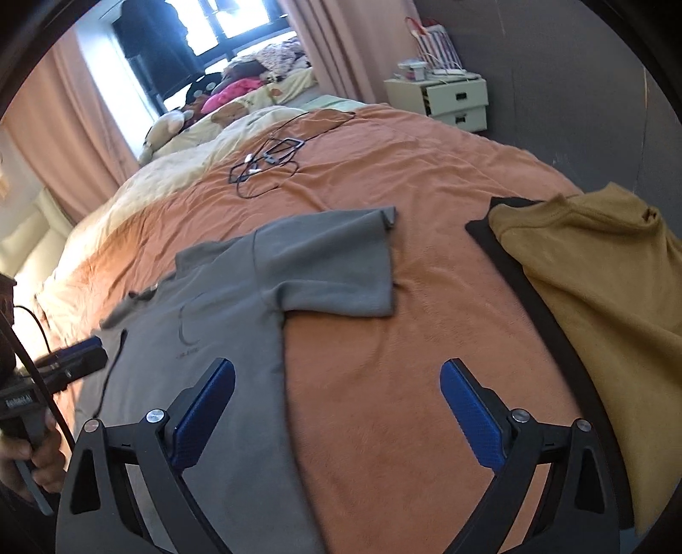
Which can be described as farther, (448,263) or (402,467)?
(448,263)

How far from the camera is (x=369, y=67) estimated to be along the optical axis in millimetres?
1106

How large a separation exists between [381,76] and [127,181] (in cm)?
147.9

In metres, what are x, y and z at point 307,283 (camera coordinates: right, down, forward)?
(-0.036, -0.002, 0.305)

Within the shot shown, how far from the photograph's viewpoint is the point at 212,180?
2.319ft

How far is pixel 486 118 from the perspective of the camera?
1.18m

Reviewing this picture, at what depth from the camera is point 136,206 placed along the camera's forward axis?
0.78m

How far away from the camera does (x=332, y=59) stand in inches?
40.41

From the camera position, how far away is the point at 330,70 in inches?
42.06

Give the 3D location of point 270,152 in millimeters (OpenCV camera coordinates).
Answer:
(-189, -368, 672)

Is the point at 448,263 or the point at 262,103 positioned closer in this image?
the point at 448,263

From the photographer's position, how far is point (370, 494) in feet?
0.54

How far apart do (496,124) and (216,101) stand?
1.61 m

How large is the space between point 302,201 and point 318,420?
1.162ft

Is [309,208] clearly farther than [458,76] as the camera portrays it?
No

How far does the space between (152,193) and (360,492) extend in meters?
1.10

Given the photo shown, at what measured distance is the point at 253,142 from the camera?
74.7 centimetres
